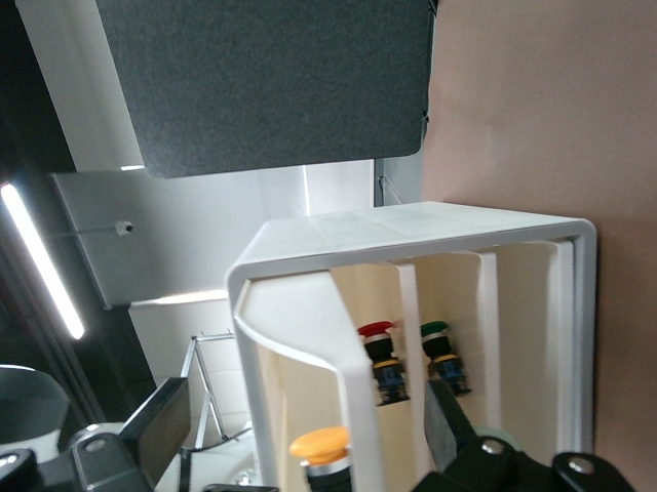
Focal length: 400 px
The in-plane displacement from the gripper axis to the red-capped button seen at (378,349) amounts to 2.2 inches to the right and 2.1 inches down.
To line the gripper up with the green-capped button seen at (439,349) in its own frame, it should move 5.0 inches to the right and 2.7 inches down.
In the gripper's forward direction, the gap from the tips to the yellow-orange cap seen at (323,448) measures 4.9 inches.
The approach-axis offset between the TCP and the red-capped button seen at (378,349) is 8.7 inches.
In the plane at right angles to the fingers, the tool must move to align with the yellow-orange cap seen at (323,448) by 0.2 inches to the right and 3.8 inches down.
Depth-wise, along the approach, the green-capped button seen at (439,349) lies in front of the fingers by 10.4 inches.
